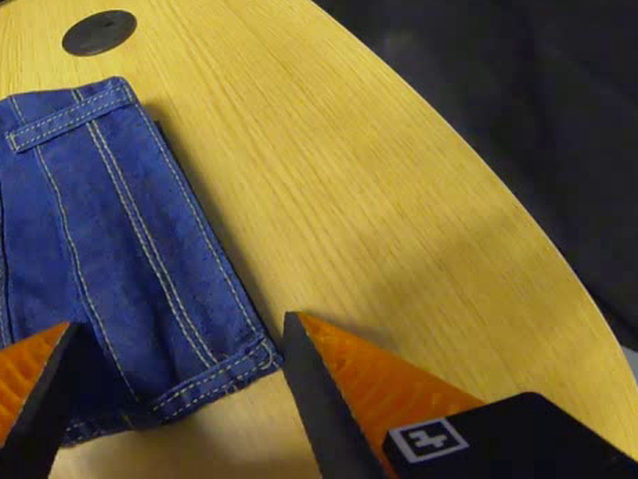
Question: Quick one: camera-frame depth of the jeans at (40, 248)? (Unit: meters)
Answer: Roughly 0.149 meters from the viewpoint.

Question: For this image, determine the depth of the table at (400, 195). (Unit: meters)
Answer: 0.194 meters.

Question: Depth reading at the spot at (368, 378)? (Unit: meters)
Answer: About 0.116 meters.

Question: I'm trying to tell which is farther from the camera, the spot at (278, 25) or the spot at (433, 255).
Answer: The spot at (278, 25) is the farther one.

